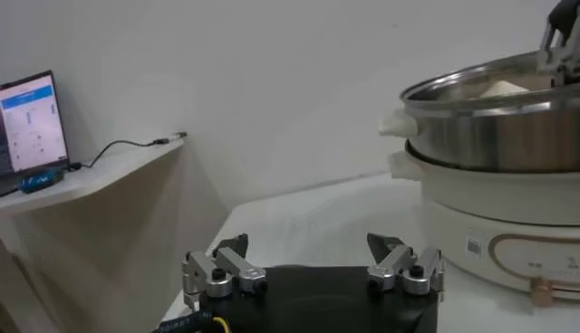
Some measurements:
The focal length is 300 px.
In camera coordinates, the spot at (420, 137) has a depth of 14 in.
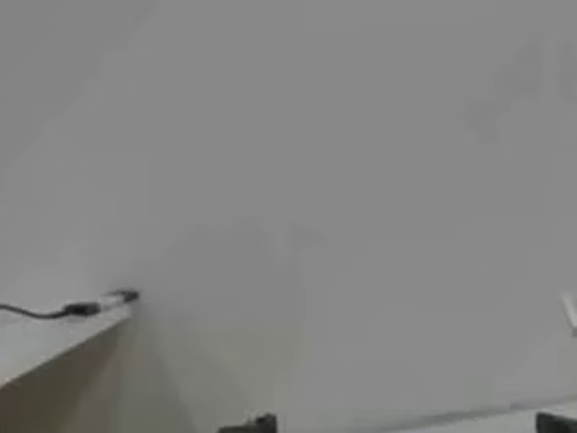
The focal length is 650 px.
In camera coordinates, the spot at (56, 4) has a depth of 30 in.
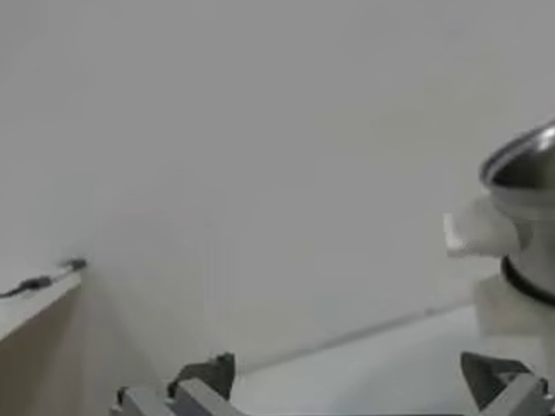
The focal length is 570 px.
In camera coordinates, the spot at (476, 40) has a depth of 25 in.
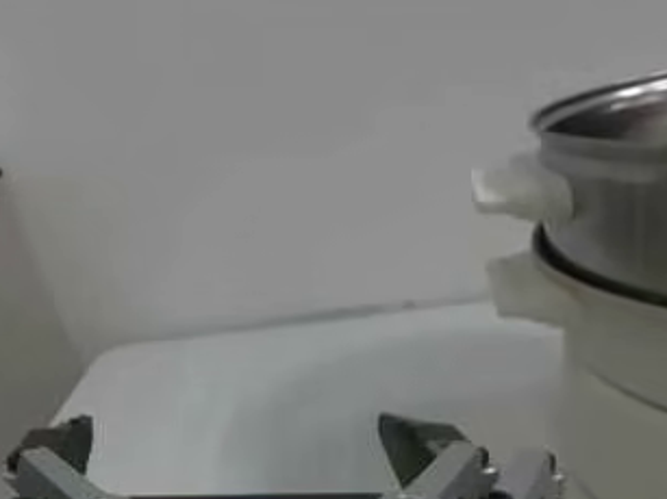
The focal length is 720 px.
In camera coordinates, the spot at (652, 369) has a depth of 14 in.
